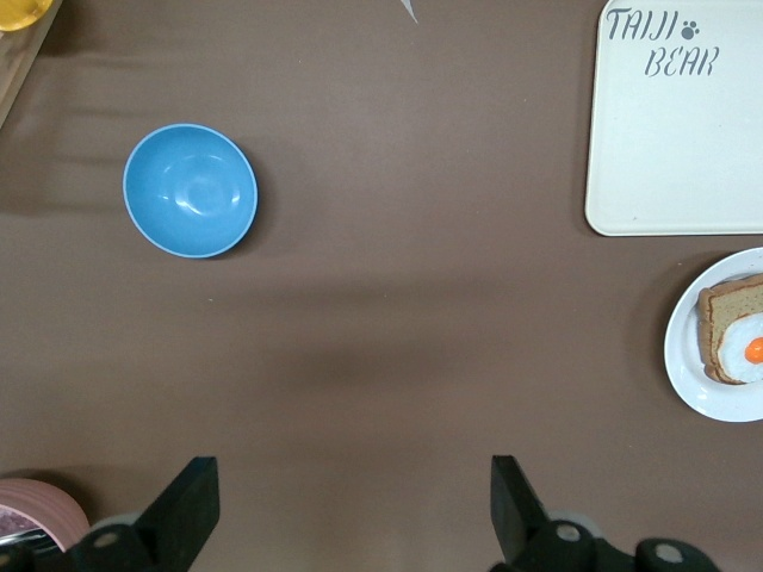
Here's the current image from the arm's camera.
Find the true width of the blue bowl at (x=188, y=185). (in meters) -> ~0.130 meters
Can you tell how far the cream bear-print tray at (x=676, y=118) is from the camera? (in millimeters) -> ~522 millimeters
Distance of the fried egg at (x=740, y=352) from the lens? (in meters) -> ~0.554 meters
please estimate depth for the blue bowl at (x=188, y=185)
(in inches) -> ~19.8 inches
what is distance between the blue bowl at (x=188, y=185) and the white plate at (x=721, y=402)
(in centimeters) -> ~69.7 centimeters
